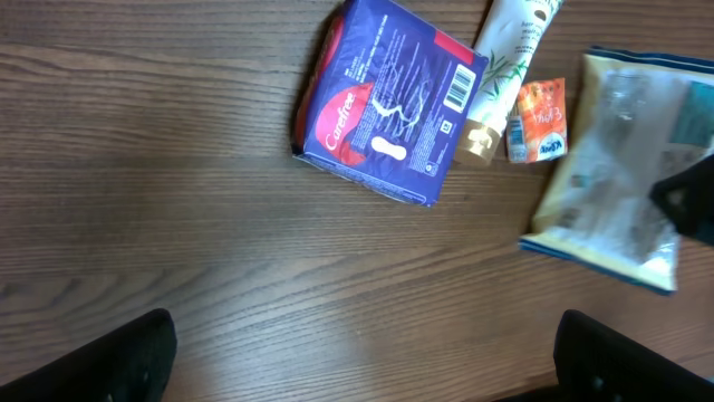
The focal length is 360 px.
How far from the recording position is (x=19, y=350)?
0.878 feet

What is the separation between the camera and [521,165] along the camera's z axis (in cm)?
38.2

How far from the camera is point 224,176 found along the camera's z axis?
11.38 inches

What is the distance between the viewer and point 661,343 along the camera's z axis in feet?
1.738

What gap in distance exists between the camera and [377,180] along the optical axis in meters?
0.273

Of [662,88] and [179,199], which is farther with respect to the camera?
[662,88]

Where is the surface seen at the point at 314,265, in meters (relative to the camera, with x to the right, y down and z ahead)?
(-0.040, 0.057, 0.329)

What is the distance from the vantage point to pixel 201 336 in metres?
0.310

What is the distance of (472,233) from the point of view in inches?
14.94

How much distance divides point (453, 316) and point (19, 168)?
39.5cm

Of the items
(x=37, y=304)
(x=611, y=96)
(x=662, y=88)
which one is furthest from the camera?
(x=611, y=96)

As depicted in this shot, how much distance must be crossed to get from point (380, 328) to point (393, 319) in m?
0.015

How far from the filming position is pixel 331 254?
33.3 centimetres

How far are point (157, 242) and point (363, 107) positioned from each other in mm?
190

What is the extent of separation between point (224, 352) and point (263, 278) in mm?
241

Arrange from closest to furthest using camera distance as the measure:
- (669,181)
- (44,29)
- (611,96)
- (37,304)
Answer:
(44,29), (37,304), (669,181), (611,96)

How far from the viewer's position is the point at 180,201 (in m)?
0.282

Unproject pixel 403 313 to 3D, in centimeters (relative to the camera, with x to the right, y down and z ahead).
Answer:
(4.6, 11.4, 37.2)

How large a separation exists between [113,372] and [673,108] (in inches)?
17.26

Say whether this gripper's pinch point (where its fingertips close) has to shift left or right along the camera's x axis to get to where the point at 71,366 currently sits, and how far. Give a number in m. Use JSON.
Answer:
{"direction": "left", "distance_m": 0.050}

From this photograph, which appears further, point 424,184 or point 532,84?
point 532,84

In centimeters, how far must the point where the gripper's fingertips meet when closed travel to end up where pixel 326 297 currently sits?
25.3

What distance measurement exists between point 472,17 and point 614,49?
0.180 meters

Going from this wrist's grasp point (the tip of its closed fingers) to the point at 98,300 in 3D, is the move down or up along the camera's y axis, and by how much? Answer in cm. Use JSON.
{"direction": "down", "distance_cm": 4.3}

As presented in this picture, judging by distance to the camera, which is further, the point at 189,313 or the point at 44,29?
the point at 189,313

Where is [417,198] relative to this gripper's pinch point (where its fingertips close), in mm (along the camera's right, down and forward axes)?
(49, -37, 196)

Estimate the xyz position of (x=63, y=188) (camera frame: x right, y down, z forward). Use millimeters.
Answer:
(-210, -10, 255)
